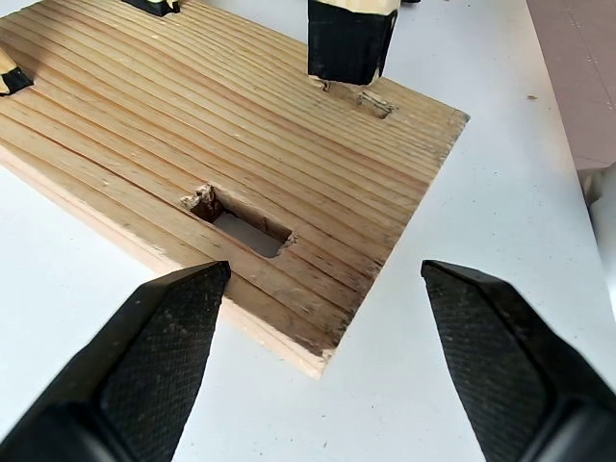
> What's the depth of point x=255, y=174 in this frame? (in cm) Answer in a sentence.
It's 12.2 cm away.
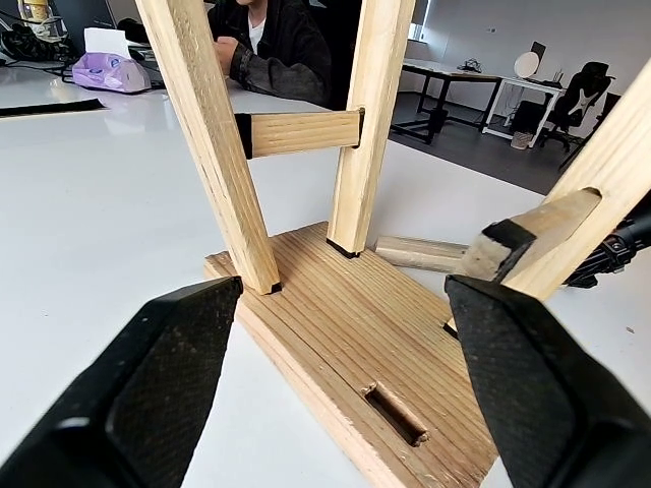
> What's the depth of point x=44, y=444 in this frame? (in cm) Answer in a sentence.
It's 4.2 cm away.
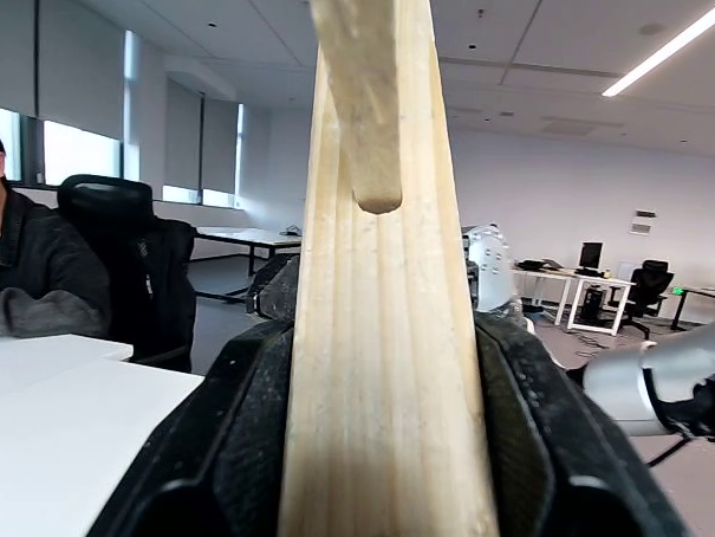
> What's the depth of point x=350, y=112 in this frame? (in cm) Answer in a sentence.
It's 6.7 cm away.
